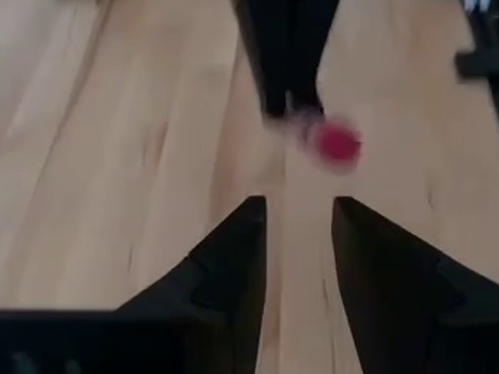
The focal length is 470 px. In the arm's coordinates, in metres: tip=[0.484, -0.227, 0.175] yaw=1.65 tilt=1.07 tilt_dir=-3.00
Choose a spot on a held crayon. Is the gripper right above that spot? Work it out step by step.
Held crayon: at (337, 144)
Where the gripper would land: (308, 221)
Gap right in the image ≈ 0.007 m
Gap up in the image ≈ 0.001 m
Image right, in the arm's axes = (cos(yaw), sin(yaw)) = (cos(1.65), sin(1.65)) = (-0.079, 0.997)
Image up, in the arm's axes = (-sin(yaw), cos(yaw)) = (-0.997, -0.079)
Move = gap right · image right + gap up · image up = 0.007 · (-0.079, 0.997) + 0.001 · (-0.997, -0.079) = (-0.002, 0.007) m
New position = tip + move = (0.484, -0.227) + (-0.002, 0.007) = (0.482, -0.220) m
Length of the move = √((-0.002)² + 0.007²) = 0.007 m
Lined up (within 0.02 m)? 0.007 < 0.02, so yes
